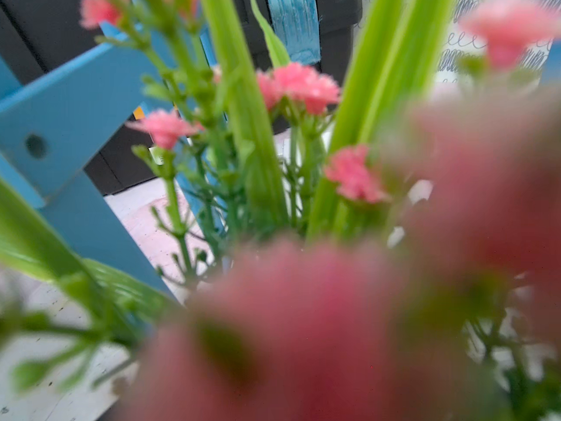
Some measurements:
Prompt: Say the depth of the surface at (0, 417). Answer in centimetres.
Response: 18.0cm

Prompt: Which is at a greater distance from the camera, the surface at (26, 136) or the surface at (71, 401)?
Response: the surface at (71, 401)

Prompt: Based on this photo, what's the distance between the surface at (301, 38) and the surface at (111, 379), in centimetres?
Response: 29.2cm

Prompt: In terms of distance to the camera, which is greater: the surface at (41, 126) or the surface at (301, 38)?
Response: the surface at (301, 38)

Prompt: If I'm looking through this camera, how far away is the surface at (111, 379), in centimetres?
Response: 17.9cm

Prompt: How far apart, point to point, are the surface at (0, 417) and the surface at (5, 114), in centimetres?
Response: 19.2cm

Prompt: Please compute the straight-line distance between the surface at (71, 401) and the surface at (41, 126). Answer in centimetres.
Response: 16.4cm

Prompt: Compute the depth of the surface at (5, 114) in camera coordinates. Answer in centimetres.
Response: 7.0cm

